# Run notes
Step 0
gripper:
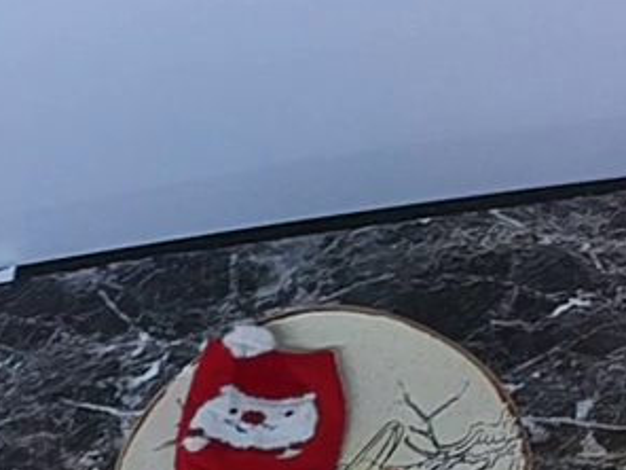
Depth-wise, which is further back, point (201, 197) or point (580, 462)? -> Point (201, 197)
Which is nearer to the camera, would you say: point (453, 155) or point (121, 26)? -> Point (121, 26)
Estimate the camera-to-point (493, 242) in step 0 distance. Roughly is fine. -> 45 centimetres
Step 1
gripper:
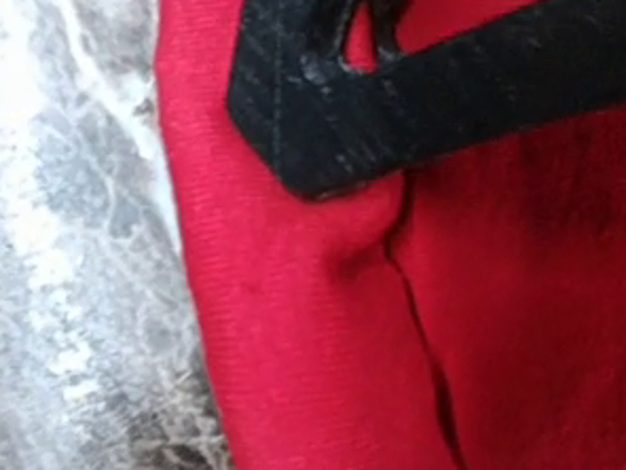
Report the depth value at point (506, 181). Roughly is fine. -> 9 centimetres
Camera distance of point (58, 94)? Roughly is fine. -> 9 centimetres
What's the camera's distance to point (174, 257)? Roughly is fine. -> 9 centimetres
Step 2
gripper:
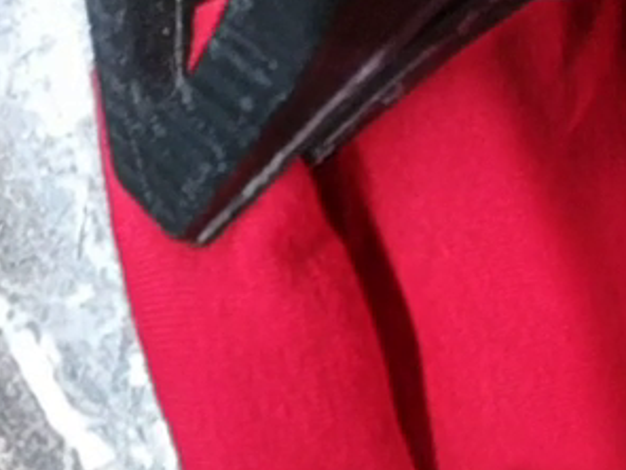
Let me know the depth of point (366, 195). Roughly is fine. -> 9 centimetres
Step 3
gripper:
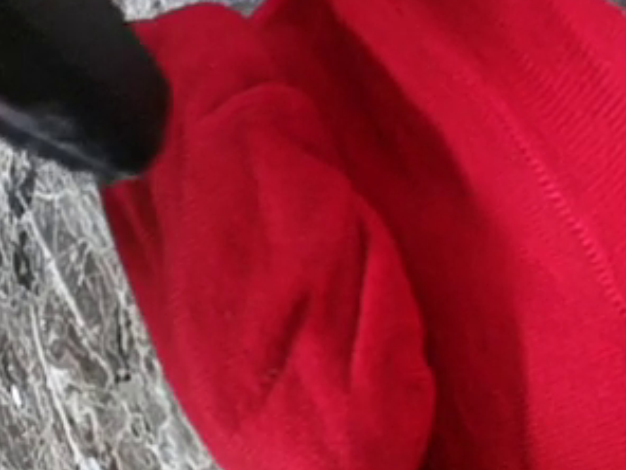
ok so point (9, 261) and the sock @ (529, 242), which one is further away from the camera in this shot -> Point (9, 261)
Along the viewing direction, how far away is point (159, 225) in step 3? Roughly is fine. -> 8 centimetres
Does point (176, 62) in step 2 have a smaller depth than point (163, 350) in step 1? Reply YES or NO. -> YES
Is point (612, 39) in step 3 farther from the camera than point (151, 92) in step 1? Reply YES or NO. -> NO
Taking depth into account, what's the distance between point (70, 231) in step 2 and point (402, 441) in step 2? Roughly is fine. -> 6 centimetres
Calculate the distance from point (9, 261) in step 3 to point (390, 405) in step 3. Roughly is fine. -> 12 centimetres
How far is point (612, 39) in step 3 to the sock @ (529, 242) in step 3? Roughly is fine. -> 2 centimetres
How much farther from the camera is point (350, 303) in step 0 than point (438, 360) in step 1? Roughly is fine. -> 34 centimetres
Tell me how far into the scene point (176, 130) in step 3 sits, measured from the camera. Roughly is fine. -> 8 centimetres
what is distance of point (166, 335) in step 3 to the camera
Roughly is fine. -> 8 centimetres
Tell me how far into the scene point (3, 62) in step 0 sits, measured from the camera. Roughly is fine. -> 43 centimetres
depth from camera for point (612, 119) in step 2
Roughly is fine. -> 9 centimetres
